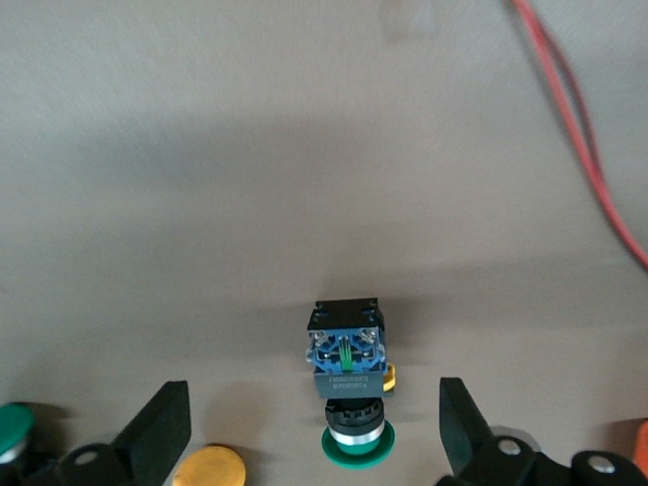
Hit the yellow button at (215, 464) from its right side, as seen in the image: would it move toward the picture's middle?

No.

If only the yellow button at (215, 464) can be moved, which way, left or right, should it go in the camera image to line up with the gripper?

Right.

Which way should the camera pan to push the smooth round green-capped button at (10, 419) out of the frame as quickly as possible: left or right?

Right.

